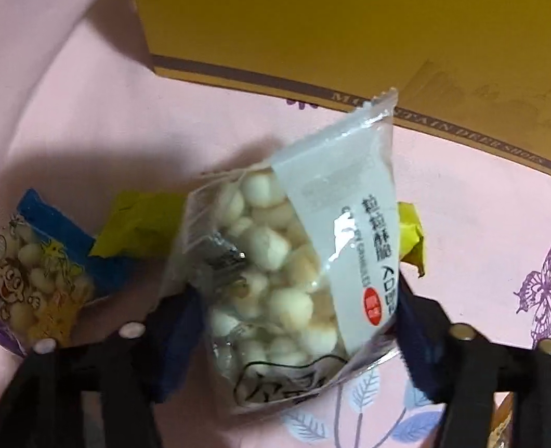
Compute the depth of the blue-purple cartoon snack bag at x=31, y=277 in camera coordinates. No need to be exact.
Its depth is about 0.10 metres.
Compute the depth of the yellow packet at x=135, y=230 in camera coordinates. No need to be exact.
Its depth is about 0.11 metres.
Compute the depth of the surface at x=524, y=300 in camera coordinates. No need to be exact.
Its depth is about 0.14 metres.
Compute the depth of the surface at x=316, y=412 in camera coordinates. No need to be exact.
Its depth is about 0.12 metres.
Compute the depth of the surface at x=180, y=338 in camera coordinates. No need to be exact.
Its depth is about 0.08 metres.
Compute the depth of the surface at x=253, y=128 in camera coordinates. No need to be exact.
Its depth is about 0.14 metres.
